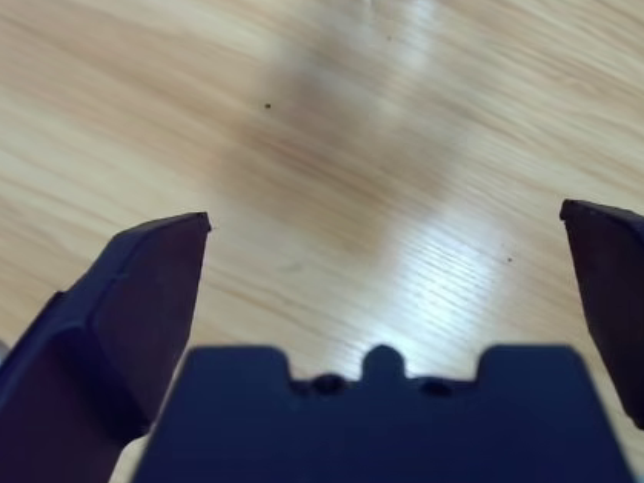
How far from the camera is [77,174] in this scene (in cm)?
27.7

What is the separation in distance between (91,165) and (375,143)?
0.527 feet

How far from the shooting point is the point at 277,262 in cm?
26.8

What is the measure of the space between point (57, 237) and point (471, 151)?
0.24 meters

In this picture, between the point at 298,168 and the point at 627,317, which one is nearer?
the point at 627,317

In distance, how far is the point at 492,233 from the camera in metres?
0.25

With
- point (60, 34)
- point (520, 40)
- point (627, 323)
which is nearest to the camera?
point (627, 323)

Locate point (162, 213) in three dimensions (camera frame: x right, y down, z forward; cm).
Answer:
(-9.0, -1.6, 27.3)

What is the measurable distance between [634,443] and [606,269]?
21.9 cm

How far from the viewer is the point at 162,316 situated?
9.9cm

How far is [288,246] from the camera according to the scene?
10.46 inches

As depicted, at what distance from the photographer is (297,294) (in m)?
0.27

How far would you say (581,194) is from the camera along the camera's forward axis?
0.784 feet

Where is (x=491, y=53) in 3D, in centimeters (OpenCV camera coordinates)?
(9.1, -10.2, 23.7)

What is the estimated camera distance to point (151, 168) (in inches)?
10.67

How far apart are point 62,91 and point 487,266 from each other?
0.26 meters

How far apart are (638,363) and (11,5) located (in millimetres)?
335

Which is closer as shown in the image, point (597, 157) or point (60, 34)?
point (597, 157)

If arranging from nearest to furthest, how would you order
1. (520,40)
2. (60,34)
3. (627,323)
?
1. (627,323)
2. (520,40)
3. (60,34)

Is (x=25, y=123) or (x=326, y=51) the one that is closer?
(x=326, y=51)

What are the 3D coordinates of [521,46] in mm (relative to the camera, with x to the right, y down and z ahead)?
(107, -105, 234)

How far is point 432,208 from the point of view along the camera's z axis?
0.825 feet

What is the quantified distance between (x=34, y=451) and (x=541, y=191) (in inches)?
9.60
